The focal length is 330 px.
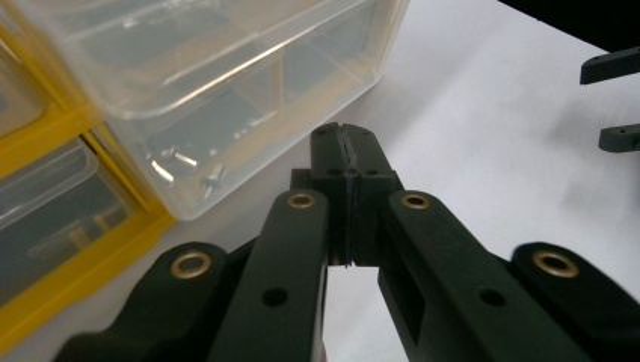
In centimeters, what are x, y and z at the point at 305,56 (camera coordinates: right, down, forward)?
(-1.0, -9.2, 24.2)

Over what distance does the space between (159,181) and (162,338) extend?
16.7 cm

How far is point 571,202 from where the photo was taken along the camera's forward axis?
0.28m

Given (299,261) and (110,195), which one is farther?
(110,195)

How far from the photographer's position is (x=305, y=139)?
11.44 inches

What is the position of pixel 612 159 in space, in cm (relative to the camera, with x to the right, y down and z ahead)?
(28.2, -2.1, 31.3)

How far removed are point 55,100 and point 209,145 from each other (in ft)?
0.33

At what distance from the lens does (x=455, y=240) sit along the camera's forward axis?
69mm

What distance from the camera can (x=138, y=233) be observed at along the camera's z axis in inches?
8.15

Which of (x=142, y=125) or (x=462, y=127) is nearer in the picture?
(x=142, y=125)

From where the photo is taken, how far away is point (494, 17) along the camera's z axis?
16.73 inches

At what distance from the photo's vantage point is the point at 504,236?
0.846ft

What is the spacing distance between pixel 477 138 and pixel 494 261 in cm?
27.9

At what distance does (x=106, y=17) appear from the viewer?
0.12 meters

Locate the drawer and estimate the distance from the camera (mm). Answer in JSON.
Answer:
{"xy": [227, 74], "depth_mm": 185}

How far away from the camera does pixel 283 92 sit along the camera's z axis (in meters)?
0.25

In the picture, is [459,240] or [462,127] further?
[462,127]

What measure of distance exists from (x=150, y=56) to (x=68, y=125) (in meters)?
0.04
